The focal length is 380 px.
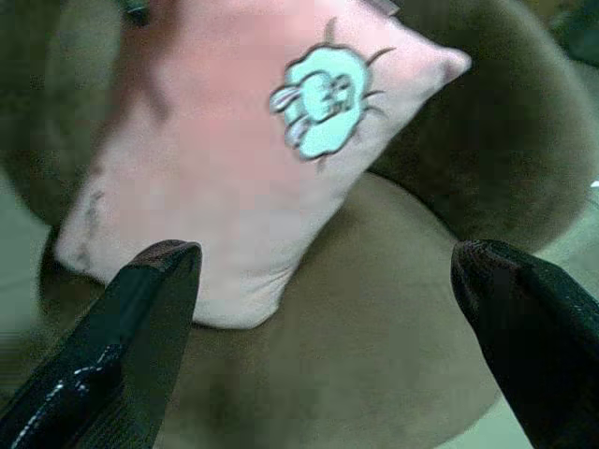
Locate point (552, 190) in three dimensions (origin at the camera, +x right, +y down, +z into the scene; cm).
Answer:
(37.3, -4.4, 55.6)

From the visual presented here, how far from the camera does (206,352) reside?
1.472ft

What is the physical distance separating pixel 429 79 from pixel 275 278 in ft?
0.911

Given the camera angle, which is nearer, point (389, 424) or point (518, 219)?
point (389, 424)

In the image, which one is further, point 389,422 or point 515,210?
point 515,210

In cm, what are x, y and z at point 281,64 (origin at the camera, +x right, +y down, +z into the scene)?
(-1.3, -12.4, 30.2)

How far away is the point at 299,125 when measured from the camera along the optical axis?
1.064 feet

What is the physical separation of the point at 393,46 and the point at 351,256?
333 mm

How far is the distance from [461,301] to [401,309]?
0.449 m

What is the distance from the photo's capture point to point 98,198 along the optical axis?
0.395m

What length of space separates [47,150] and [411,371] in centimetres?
50.3

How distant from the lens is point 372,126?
0.339m

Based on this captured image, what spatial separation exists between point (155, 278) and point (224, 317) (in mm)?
403

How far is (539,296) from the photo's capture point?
0.069 metres

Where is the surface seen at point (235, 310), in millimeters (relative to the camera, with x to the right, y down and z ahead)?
(-75, 107, 457)

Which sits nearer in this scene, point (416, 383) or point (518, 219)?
point (416, 383)

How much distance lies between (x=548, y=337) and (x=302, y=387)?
1.369ft

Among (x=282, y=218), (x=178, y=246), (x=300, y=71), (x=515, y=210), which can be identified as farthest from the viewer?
(x=515, y=210)

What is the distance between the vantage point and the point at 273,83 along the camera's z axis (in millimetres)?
308

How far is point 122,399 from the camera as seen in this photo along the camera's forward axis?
0.062m

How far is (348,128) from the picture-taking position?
335 mm

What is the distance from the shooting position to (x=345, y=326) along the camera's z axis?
0.494 m

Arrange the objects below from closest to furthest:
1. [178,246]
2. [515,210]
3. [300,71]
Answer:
[178,246], [300,71], [515,210]
